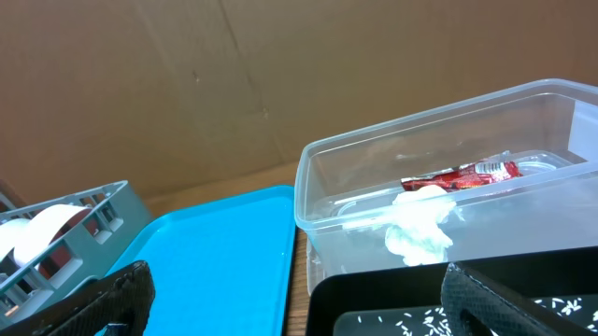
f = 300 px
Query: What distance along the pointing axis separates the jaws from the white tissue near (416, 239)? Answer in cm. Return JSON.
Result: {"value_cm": 14.7}
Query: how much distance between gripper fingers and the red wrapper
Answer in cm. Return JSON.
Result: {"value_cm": 33.8}
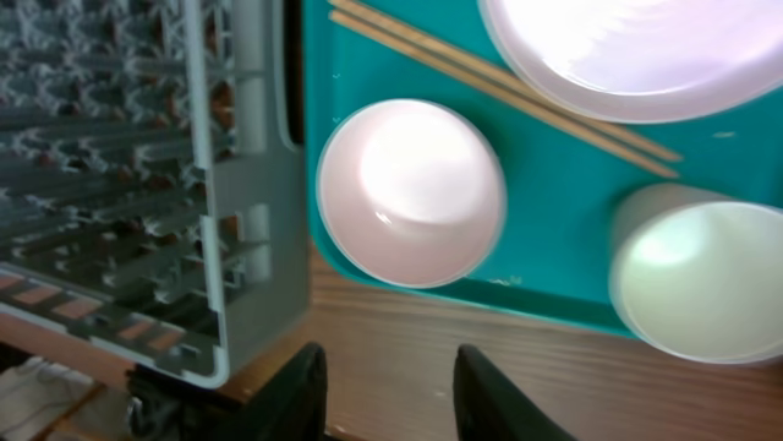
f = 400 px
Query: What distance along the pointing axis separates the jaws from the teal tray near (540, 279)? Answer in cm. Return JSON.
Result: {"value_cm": 16.6}
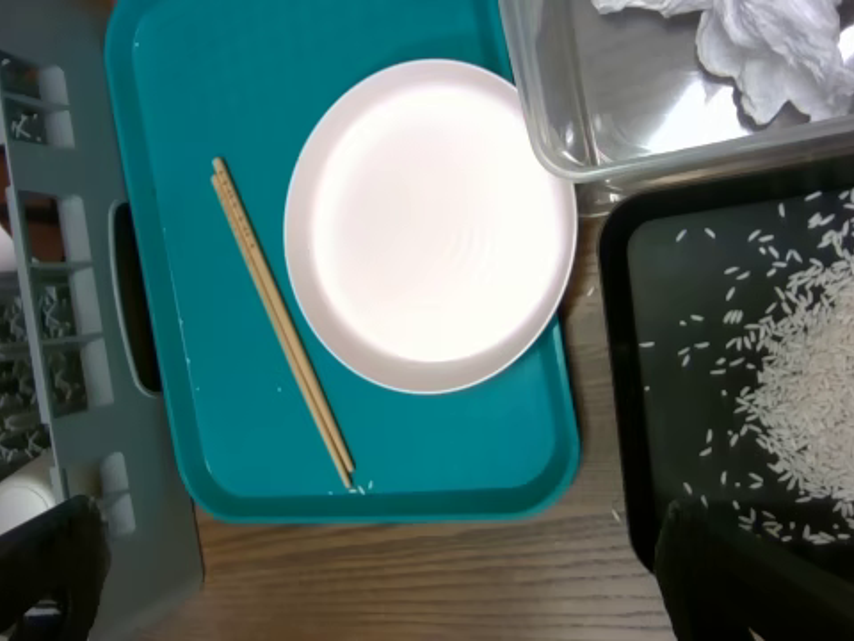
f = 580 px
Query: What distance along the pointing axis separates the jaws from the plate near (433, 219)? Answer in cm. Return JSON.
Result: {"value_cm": 26.9}
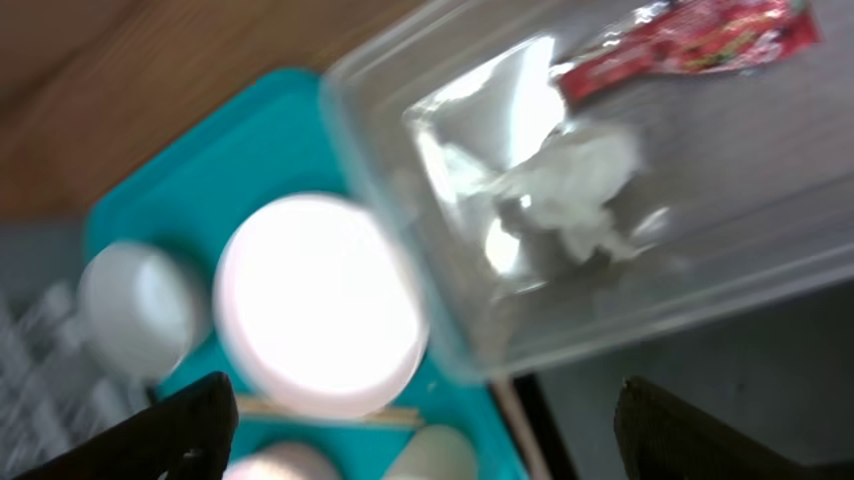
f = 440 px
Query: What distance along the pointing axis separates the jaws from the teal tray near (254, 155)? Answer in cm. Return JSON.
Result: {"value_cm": 28.3}
